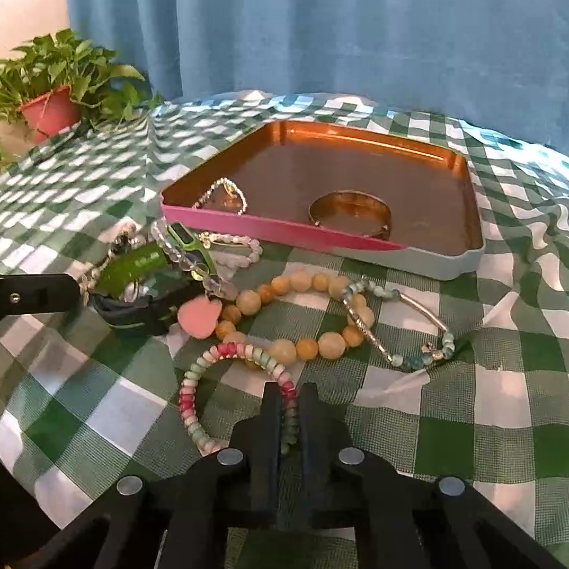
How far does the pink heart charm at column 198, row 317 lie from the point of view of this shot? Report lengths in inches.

5.9 inches.

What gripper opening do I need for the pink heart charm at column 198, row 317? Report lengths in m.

0.020 meters.

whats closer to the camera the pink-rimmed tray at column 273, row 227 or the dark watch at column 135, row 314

The dark watch.

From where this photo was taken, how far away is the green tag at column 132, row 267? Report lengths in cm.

15.0 centimeters.

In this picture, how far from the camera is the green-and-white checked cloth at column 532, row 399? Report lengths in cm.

12.0 centimeters.

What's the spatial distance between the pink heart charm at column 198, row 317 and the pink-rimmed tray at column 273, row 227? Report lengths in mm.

84 millimeters.

